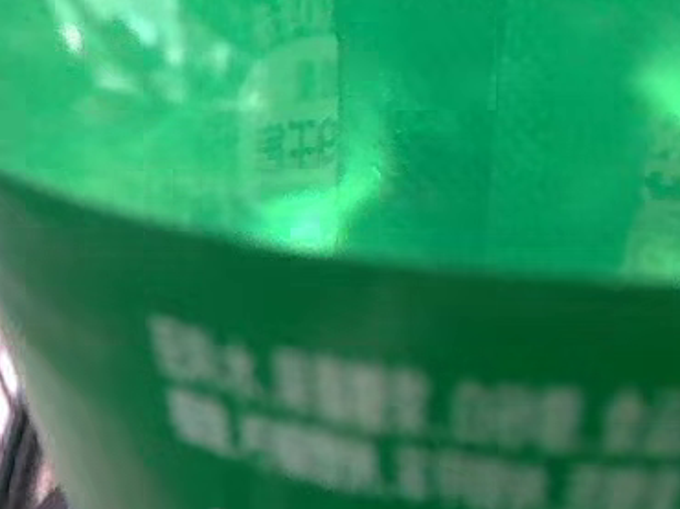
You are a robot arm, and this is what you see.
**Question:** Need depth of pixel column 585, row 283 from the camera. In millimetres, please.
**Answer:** The distance between the lens and pixel column 585, row 283 is 39 millimetres.

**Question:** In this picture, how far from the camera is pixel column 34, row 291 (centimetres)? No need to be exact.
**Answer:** In camera coordinates, pixel column 34, row 291 has a depth of 5 centimetres.

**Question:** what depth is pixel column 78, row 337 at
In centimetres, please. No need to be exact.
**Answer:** Pixel column 78, row 337 is at a depth of 5 centimetres.

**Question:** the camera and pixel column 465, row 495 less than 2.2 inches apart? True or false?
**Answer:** True.

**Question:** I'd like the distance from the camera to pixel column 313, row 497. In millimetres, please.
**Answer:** Pixel column 313, row 497 is at a depth of 47 millimetres.

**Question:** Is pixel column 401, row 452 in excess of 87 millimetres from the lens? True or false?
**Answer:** False.

